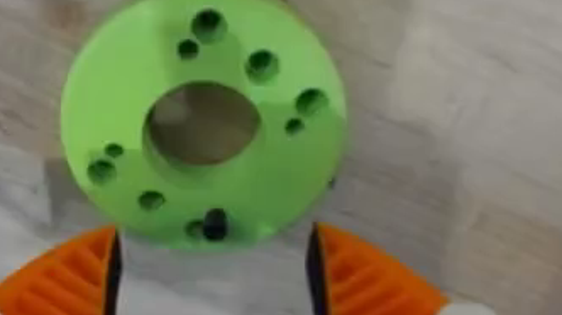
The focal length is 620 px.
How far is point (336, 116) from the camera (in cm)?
18.9
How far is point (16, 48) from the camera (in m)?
0.197
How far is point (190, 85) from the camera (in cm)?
20.2
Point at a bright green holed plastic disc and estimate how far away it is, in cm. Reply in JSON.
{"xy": [205, 31], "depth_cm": 17.8}
